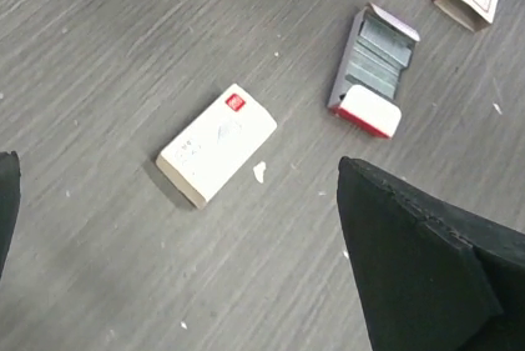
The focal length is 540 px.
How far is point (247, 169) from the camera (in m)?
0.273
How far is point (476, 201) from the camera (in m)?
0.321
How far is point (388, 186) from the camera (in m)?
0.115
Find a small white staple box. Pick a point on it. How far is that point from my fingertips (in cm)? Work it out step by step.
Where the fingertips would meet: pixel (177, 168), depth ≈ 14.9 cm
Small white staple box: pixel (218, 143), depth ≈ 25.1 cm
Forward = object depth − fingertip depth = 25.1 − 14.9 = 10.2 cm
Right of the fingertips ≈ 1.8 cm
Down from the fingertips ≈ 0.0 cm
Total distance = √(forward² + right² + down²) = √(10.2² + 1.8² + 0.0²) = 10.4 cm
